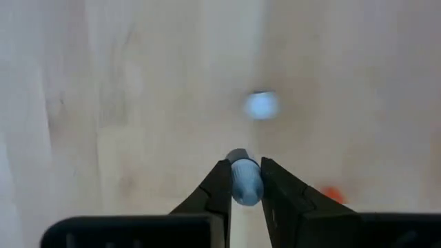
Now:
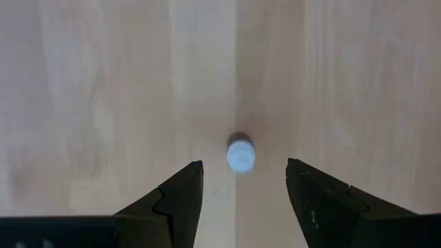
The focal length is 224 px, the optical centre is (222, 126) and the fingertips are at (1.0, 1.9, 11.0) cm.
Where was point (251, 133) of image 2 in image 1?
[269, 90]
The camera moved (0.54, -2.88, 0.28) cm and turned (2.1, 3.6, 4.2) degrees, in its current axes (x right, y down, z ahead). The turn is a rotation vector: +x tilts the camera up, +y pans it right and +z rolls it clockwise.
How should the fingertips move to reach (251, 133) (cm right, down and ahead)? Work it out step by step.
Match in image 1: (269, 90)
Lens distortion: small
Without the rotation = (269, 90) rotated by (-2.1, -3.6, -4.2) degrees = (252, 96)
Shift in y = 96 - 133 = -37 px
Pixels from centre = 96 - 126 = -30 px
Depth = (focal length * move down - pixels from centre * move ahead) / shift = (224 * (-2.88) - (-30) * 0.28) / (-37) = (-645.12 - (-8.4)) / (-37) = -636.72 / (-37) = 17.2 cm
Right of the camera = (x - centre x) * depth / focal length = (251 - 222) * 17.2 / 224 = 2.2 cm
Down from the camera = (y - centre y) * depth / focal length = (133 - 126) * 17.2 / 224 = 0.5 cm
Offset = (right, down, depth) - fingertips = (2.2, 0.5, 17.2) - (1.0, 1.9, 11.0) = (1.2, -1.4, 6.2) cm
Between the fingers? no
